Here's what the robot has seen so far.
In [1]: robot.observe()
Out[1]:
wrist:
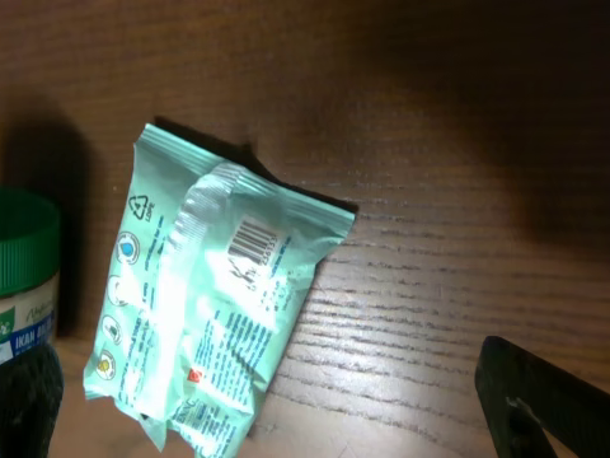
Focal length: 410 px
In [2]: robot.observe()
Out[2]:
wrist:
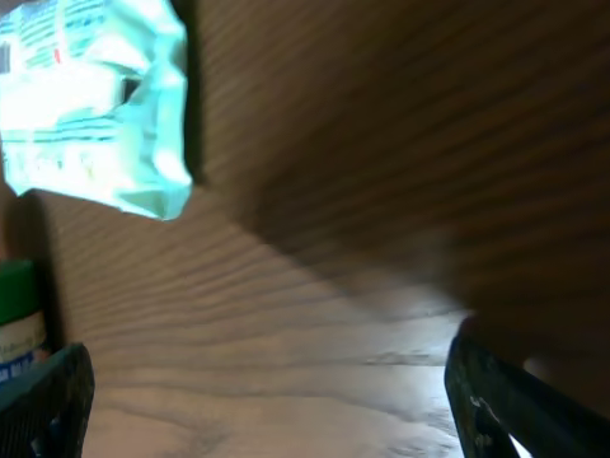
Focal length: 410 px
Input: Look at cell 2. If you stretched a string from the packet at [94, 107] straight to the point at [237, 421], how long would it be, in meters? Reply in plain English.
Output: About 0.118 m, straight-line.
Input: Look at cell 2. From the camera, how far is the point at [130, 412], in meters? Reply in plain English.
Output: It's 0.183 m away.
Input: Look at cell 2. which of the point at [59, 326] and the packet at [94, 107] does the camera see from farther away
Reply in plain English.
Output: The point at [59, 326] is the more distant one.
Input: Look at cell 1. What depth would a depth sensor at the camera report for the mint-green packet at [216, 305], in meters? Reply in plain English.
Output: Depth: 0.146 m.
